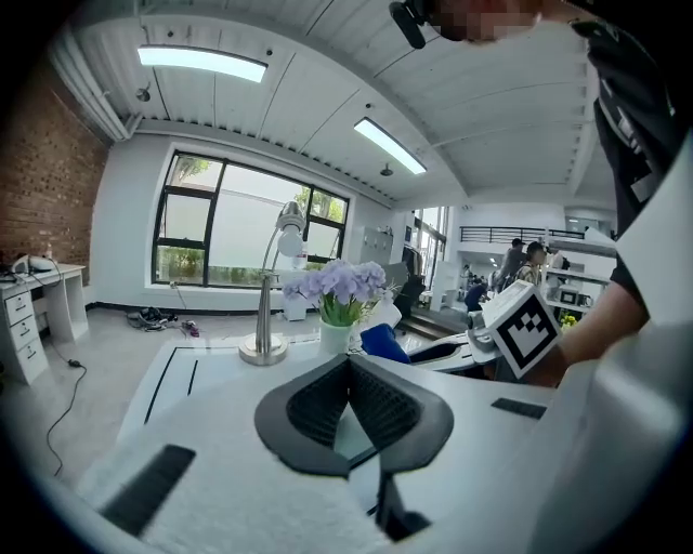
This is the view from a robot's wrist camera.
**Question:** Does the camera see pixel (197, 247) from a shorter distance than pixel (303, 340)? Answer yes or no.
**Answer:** no

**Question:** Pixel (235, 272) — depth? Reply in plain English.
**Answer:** The camera is 1.48 m from pixel (235, 272).

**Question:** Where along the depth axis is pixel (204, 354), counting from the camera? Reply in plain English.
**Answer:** Maybe 0.21 m.

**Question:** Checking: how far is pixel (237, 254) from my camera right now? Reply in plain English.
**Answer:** About 1.46 m.

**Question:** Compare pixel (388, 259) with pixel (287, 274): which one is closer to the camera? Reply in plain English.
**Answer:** Pixel (287, 274), I think.

